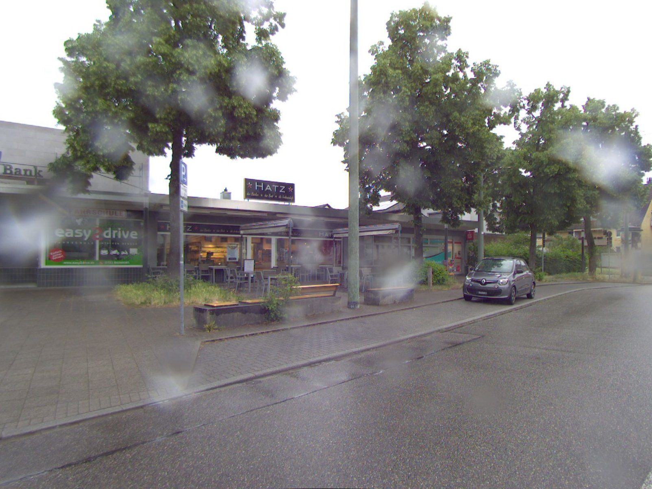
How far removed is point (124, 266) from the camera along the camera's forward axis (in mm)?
18059

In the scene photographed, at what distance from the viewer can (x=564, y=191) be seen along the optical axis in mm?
22651

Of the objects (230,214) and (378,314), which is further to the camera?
(230,214)

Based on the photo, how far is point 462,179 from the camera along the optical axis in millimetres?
20472

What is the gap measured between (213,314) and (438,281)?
1339 cm

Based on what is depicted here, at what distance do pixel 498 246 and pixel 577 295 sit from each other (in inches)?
668

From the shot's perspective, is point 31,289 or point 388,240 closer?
point 31,289

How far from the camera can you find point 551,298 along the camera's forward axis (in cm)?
1422

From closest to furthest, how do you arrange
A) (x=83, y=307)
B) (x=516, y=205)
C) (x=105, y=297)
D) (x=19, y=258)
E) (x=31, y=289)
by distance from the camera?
(x=83, y=307), (x=105, y=297), (x=31, y=289), (x=19, y=258), (x=516, y=205)

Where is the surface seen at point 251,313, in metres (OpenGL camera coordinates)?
(-1.64, -1.46, -8.80)

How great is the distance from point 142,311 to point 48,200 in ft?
32.8

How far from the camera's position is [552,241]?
3924 centimetres

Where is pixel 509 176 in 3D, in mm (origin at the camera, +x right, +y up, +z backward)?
(10816, 3848, -23630)

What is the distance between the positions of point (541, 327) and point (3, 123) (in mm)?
19629

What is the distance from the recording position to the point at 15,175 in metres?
15.2

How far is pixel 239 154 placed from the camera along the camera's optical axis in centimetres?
1682

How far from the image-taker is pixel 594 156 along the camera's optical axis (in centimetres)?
2240

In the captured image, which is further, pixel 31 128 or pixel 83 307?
pixel 31 128

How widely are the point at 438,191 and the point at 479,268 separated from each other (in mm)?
6474

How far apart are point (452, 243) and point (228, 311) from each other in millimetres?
25326

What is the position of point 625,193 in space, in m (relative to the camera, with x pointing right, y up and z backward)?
(19.51, 3.21, -26.02)

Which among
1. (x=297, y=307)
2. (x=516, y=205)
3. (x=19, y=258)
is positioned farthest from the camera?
(x=516, y=205)

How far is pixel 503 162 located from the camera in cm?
2311
